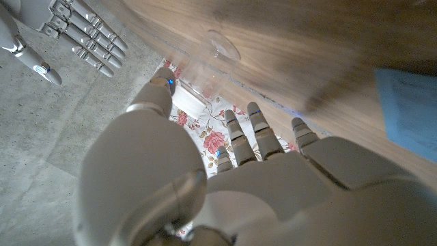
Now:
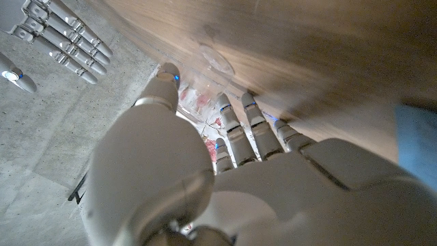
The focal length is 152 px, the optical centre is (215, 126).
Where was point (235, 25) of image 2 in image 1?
[242, 8]
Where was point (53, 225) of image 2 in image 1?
[65, 213]
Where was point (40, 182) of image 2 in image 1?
[53, 172]
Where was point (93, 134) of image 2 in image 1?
[101, 127]
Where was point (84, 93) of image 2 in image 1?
[93, 87]
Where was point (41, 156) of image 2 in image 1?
[54, 146]
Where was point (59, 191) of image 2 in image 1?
[70, 181]
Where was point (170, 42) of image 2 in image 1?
[179, 32]
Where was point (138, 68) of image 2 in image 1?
[144, 62]
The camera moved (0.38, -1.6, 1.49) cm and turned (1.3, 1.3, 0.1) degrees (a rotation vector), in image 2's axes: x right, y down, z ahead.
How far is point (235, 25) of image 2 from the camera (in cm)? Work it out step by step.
Match in image 1: (242, 8)
Lens distortion: small, but non-square pixels can throw off triangulation
Depth by eye ~ 8.8 cm
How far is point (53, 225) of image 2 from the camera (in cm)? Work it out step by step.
Match in image 1: (65, 213)
Lens distortion: small, but non-square pixels can throw off triangulation
Depth by eye ~ 90.8 cm
